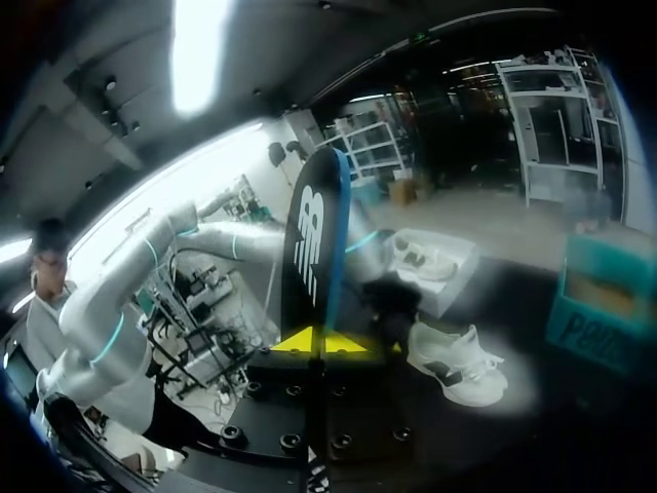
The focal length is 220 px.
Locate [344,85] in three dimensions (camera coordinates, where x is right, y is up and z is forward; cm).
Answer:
(49.4, 352.0, 374.2)

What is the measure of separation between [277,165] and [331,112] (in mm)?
1979

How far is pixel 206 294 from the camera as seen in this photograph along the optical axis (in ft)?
9.292

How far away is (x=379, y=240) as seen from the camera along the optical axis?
407mm

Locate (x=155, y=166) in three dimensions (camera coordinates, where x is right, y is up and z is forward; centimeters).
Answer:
(-333.3, 162.0, 318.1)

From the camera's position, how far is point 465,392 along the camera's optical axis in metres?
0.292

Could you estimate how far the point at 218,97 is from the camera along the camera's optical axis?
3.094 metres

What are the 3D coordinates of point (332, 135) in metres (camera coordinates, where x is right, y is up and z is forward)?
(0.256, 2.774, 4.837)

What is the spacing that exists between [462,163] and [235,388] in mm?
5371

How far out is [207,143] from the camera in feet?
12.097

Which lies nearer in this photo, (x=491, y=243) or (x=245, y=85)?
(x=491, y=243)

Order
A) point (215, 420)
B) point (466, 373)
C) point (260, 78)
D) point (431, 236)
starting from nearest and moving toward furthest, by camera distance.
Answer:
1. point (466, 373)
2. point (431, 236)
3. point (215, 420)
4. point (260, 78)

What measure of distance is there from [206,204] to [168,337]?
2.642m

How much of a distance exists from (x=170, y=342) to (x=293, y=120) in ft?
16.300

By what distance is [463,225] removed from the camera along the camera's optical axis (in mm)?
2179

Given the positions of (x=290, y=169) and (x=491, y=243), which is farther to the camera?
(x=290, y=169)

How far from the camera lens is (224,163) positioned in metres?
3.928

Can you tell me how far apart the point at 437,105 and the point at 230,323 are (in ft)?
18.046

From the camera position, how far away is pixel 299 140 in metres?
4.634

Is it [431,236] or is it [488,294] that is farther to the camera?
[431,236]

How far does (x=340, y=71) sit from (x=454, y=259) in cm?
418.9

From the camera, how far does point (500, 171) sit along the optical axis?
9.064 feet

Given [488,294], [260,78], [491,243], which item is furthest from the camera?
[260,78]
